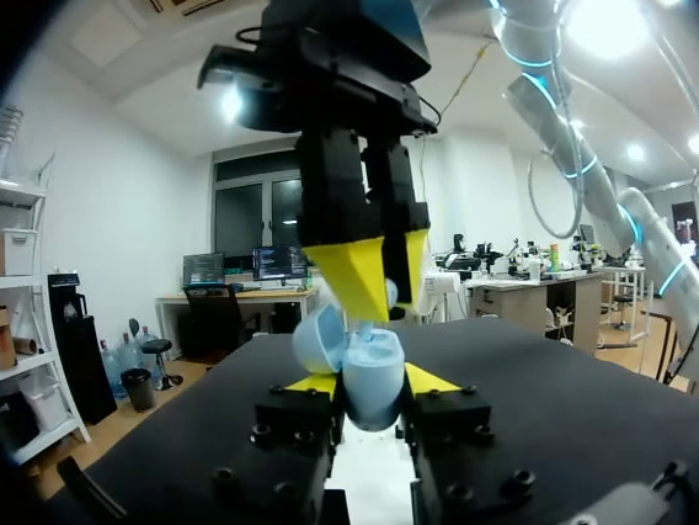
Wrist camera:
- How far back from the lens is the light blue earbud case at (374, 386) (centimetres)?
= 8.7
- So how far away from us is pixel (401, 477) in this picture (centimetres)?
= 14.8
- Depth of pixel (518, 200) from the viewer (centimetres)?
= 250.8
